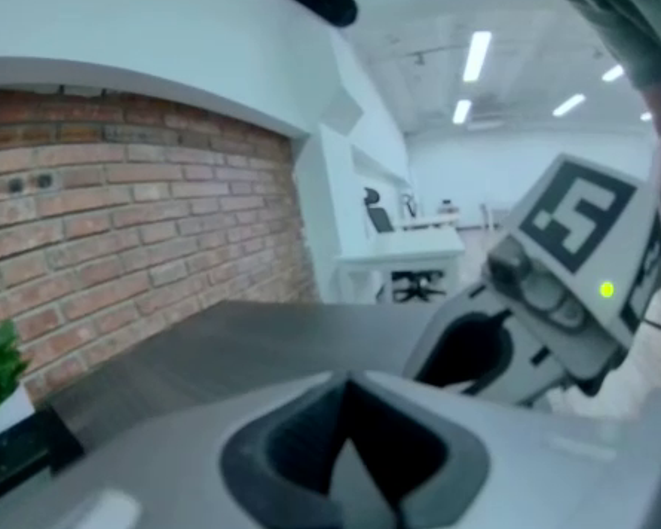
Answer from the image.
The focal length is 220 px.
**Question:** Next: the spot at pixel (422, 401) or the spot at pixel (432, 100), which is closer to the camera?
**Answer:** The spot at pixel (422, 401).

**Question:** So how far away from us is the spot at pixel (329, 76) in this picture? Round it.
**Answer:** About 97 centimetres.

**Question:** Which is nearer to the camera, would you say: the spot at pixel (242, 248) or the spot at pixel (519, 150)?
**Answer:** The spot at pixel (242, 248).

